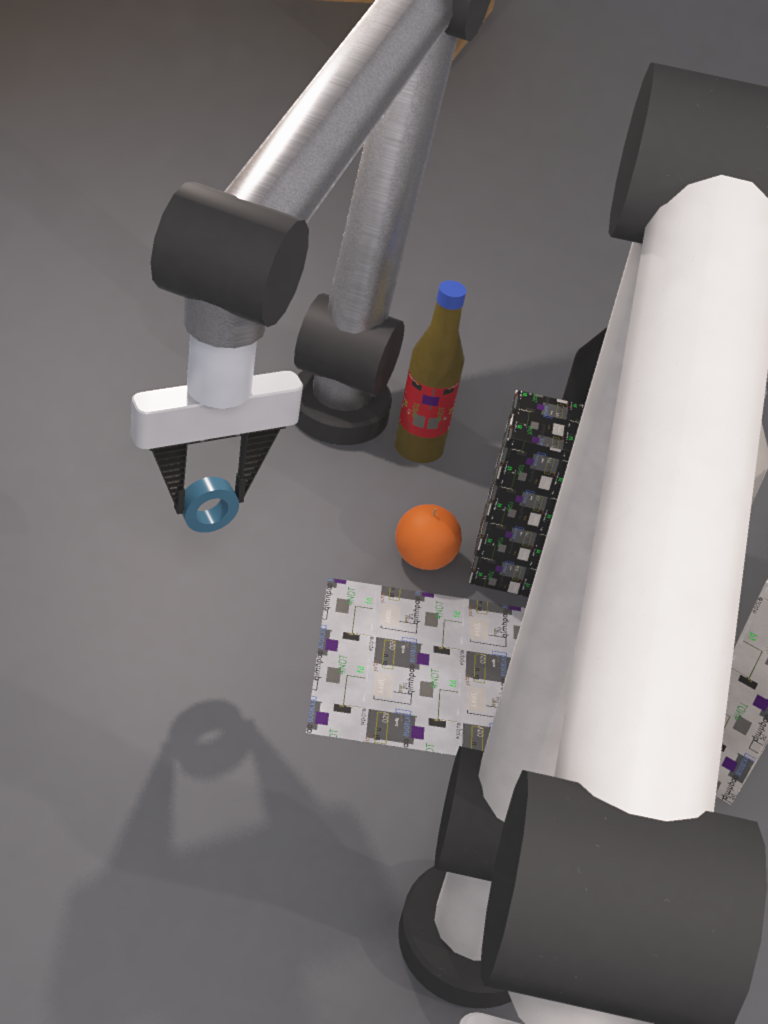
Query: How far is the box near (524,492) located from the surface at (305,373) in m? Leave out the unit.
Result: 0.39
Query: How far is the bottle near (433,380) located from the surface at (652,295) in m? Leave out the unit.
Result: 0.88
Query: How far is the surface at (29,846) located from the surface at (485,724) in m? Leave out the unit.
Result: 0.46
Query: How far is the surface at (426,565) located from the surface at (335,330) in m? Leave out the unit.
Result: 0.29
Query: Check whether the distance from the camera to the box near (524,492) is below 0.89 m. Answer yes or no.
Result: no
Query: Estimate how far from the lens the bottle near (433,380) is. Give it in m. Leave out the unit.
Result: 1.66
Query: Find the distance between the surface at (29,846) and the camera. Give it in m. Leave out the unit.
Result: 1.31
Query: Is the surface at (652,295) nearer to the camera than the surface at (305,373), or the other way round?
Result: surface at (652,295)
